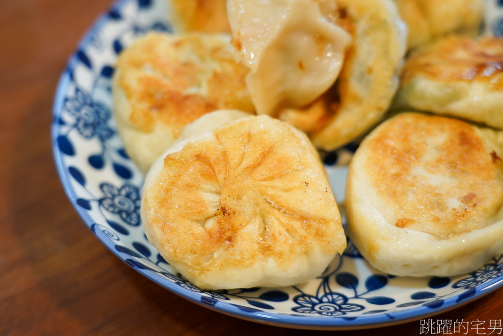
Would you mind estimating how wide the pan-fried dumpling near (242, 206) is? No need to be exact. 6 cm.
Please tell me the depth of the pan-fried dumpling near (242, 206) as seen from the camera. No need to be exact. 17 cm.
